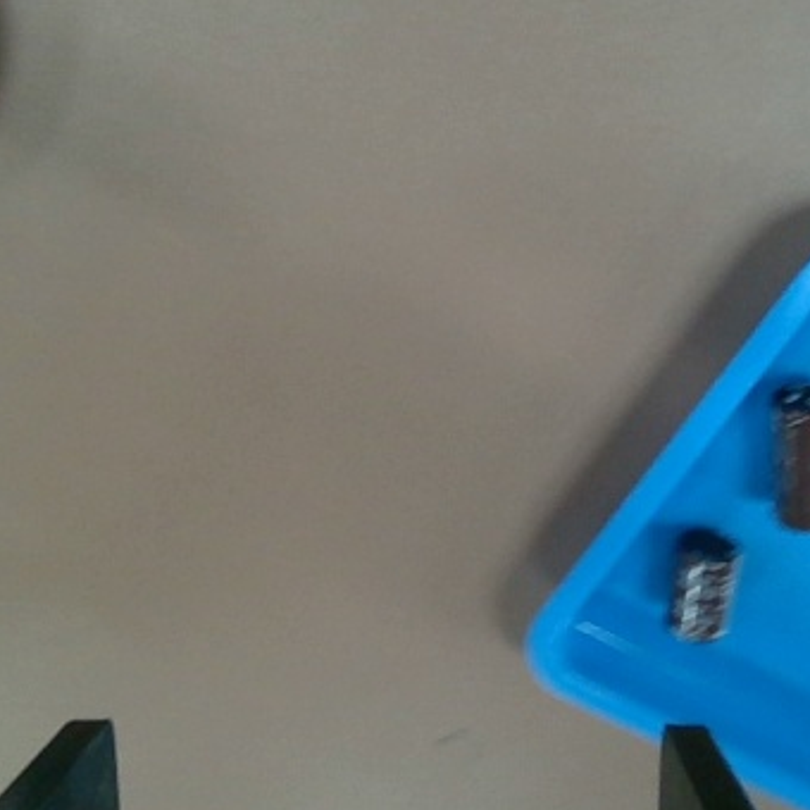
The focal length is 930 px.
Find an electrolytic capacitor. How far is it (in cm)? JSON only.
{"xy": [706, 556], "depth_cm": 42.3}
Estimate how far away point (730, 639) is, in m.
0.472
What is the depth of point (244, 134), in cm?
37.2
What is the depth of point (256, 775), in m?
0.523
